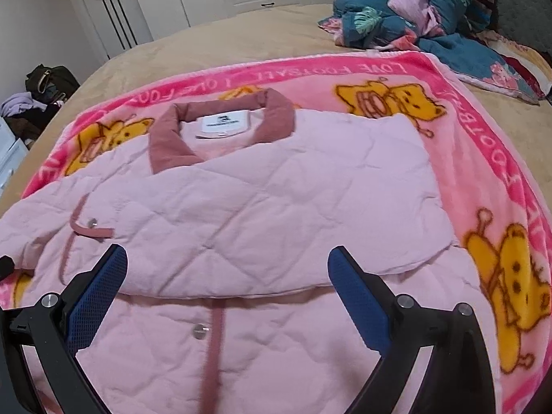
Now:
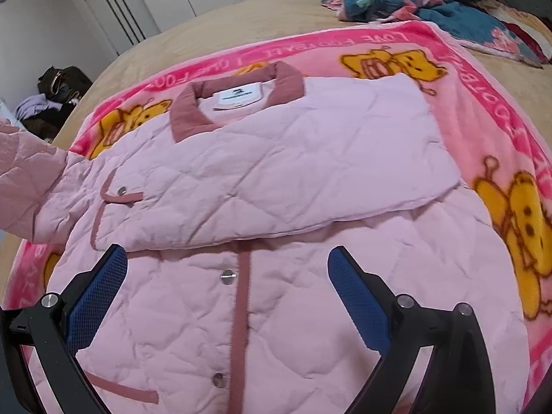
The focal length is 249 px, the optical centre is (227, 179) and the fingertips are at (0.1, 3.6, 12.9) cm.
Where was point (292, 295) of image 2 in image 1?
[266, 357]
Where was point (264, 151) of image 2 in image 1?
[246, 199]
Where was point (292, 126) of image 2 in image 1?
[278, 171]
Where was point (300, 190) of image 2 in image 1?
[281, 250]
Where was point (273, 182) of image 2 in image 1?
[253, 238]
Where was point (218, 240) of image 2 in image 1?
[190, 295]
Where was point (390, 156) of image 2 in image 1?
[383, 215]
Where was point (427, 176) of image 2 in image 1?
[420, 238]
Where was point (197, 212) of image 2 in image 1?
[168, 264]
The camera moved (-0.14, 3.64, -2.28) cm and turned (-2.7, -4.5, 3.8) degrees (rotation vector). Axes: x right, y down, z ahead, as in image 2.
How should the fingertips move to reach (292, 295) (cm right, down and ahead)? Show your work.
Same point in image 1: (266, 357)
Lens distortion: too large to triangulate
Estimated depth ~ 18.7 cm
Right of the camera ~ 5.4 cm
Down from the camera ~ 9.7 cm
Offset = (right, down, depth) - fingertips = (5.4, 9.7, 18.7) - (0.1, 3.6, 12.9) = (5.3, 6.1, 5.8) cm
Between the fingers? no
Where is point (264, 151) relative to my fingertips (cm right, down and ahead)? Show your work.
Same point in image 1: (246, 199)
Lens distortion: small
Without the rotation = (246, 199) rotated by (2.7, 4.5, -3.8) degrees = (267, 185)
Parallax in y = 185 - 151 = 34 px
Pixels from centre = 185 - 179 = 6 px
Depth = (focal length * move down - pixels from centre * move ahead) / parallax = (249 * 3.64 - 6 * (-2.28)) / 34 = (906.36 - (-13.68)) / 34 = 920.04 / 34 = 27.1 cm
Right of the camera = (x - centre x) * depth / focal length = (264 - 227) * 27.1 / 249 = 4.0 cm
Down from the camera = (y - centre y) * depth / focal length = (151 - 179) * 27.1 / 249 = -3.0 cm
Offset = (right, down, depth) - fingertips = (4.0, -3.0, 27.1) - (0.1, 3.6, 12.9) = (3.9, -6.6, 14.2) cm
Between the fingers? no
